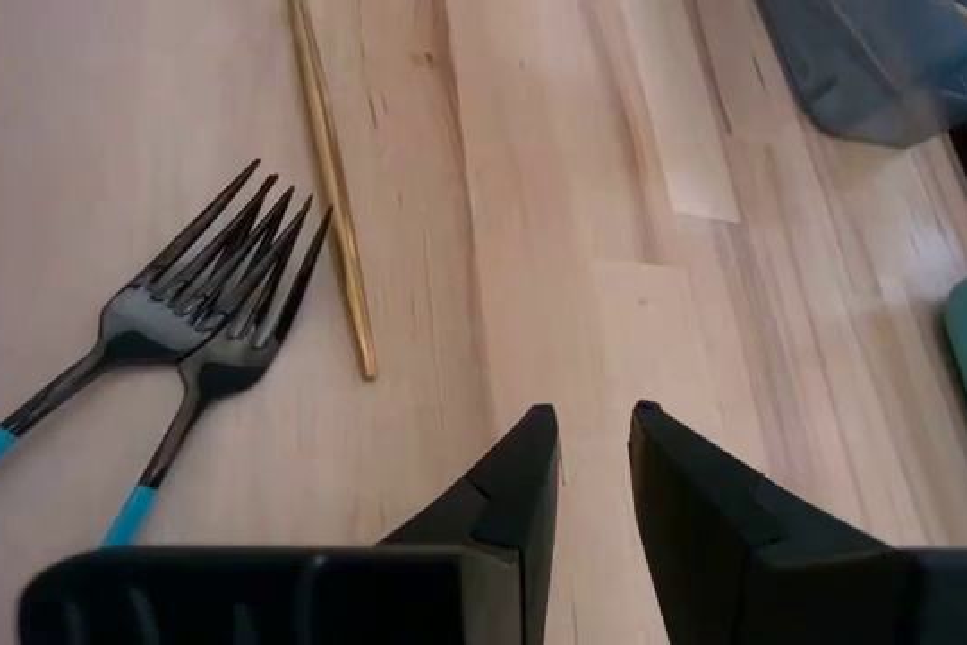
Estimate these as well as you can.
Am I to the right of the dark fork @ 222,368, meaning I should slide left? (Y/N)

Y

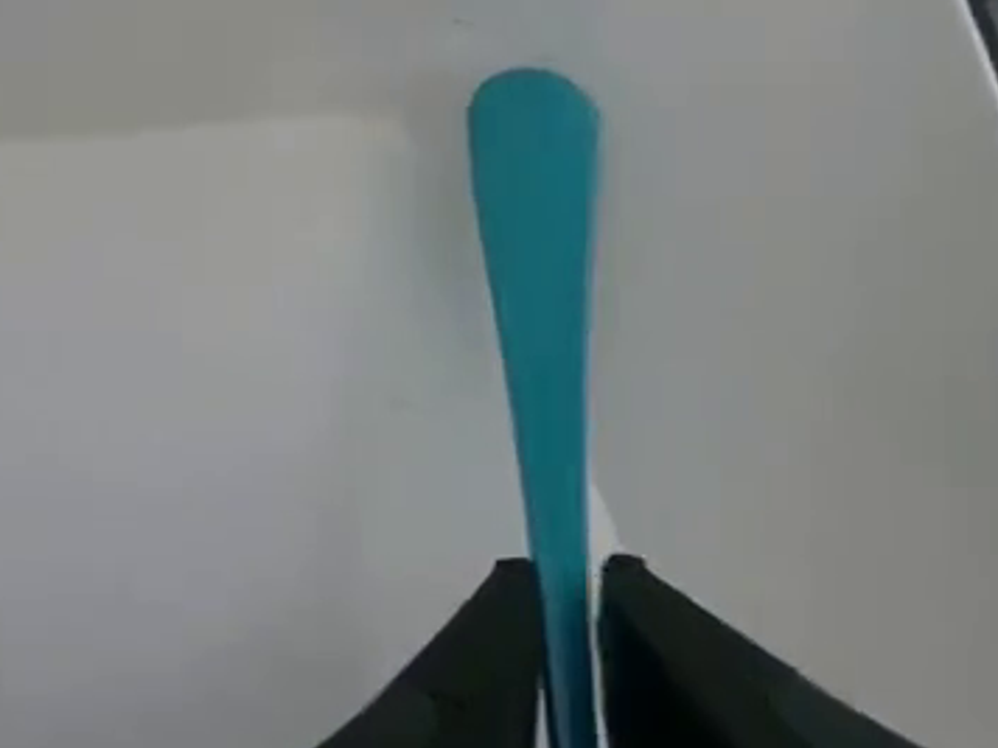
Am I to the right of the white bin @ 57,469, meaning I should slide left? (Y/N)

Y

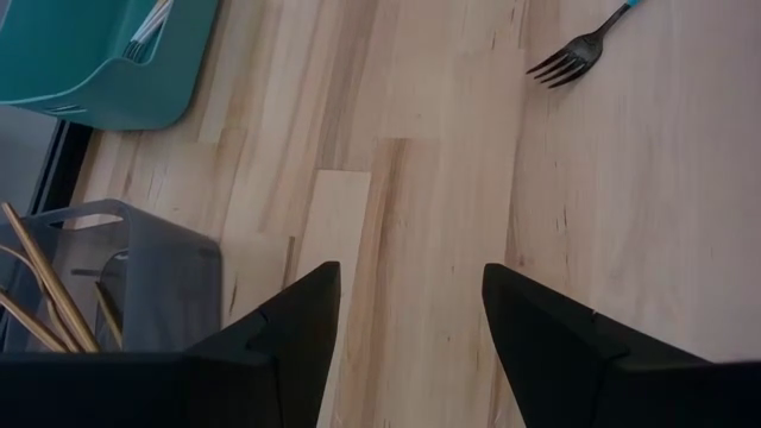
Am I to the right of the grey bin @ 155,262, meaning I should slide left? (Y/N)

Y

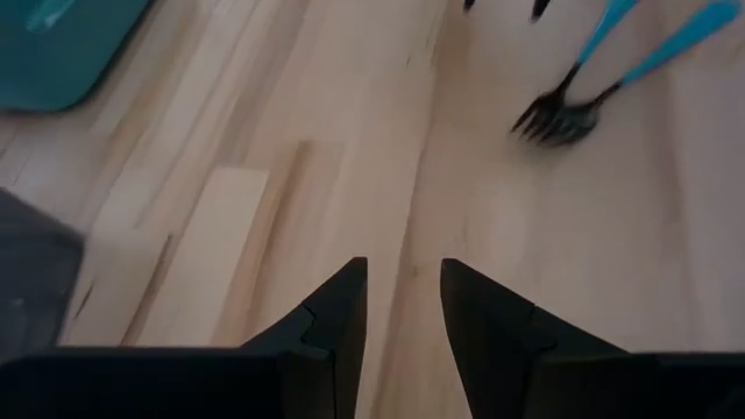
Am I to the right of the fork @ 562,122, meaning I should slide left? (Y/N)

N

